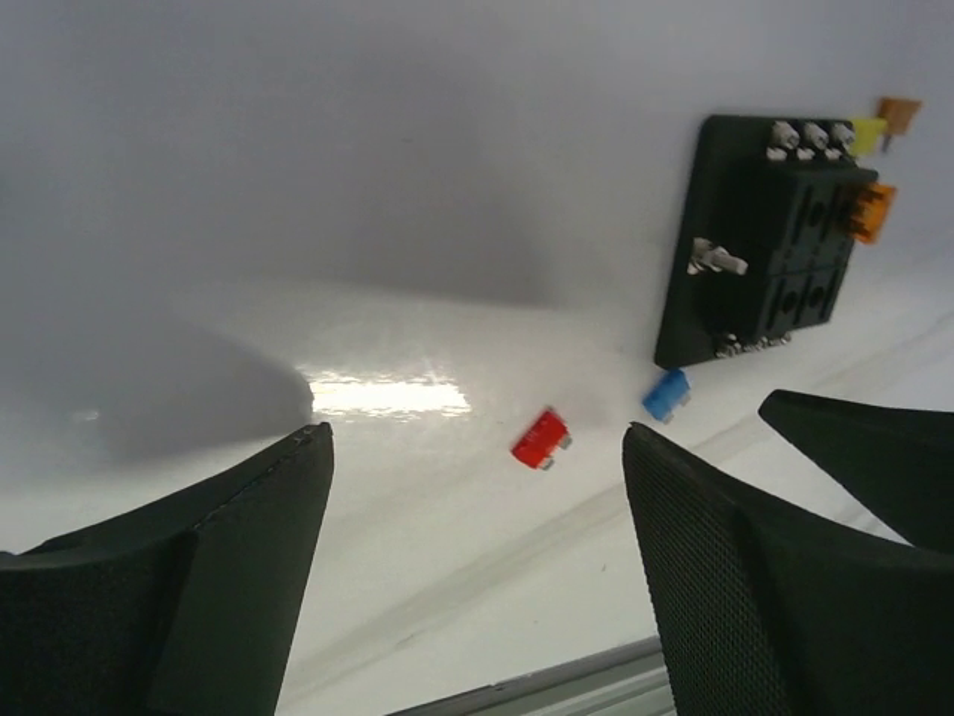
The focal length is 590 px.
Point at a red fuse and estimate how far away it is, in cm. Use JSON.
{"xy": [547, 433], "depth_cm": 19.8}
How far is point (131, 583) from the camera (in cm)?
6.5
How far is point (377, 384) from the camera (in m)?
0.16
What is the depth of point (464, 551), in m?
0.21
